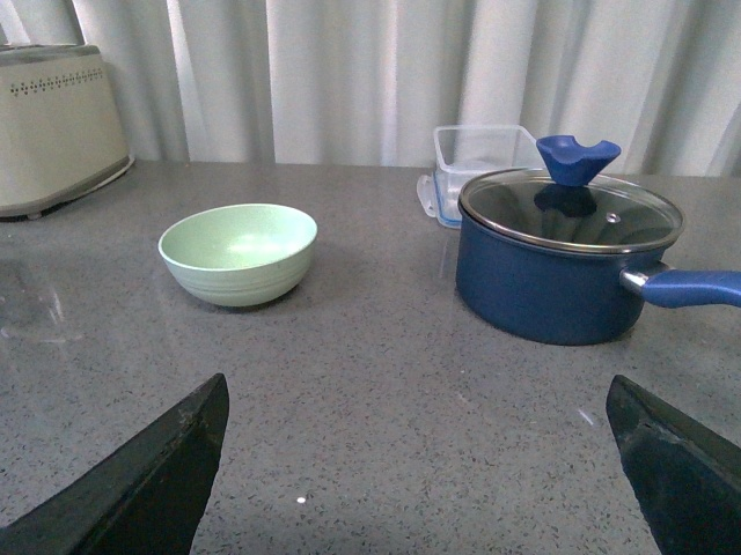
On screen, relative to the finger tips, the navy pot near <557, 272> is higher.
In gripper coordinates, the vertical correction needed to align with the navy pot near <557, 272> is 8.5 centimeters down.
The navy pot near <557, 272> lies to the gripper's right.
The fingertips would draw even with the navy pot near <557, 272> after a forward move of 20.8 centimeters.
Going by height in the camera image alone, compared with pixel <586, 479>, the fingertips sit higher.
